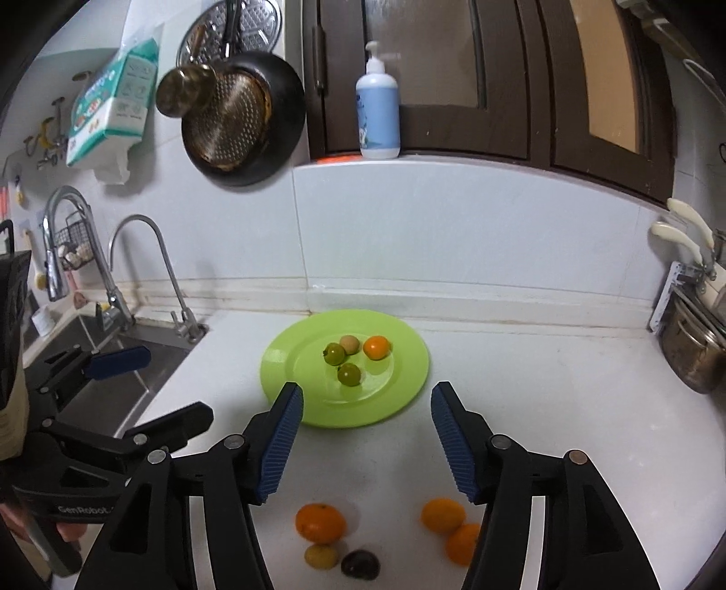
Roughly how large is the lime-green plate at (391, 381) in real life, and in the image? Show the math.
True size: about 21.5 cm
Edge pixels: (260, 368), (428, 368)
Apparent size = 428 - 260 = 168 px
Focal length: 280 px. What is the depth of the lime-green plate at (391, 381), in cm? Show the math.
Depth = focal length * true size / apparent size = 280 * 21.5 / 168 = 35.8 cm
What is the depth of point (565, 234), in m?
0.344
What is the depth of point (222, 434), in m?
0.274
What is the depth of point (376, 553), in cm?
17.0
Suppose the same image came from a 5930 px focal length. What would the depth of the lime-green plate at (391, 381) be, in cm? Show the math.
Depth = focal length * true size / apparent size = 5930 * 21.5 / 168 = 758.9 cm
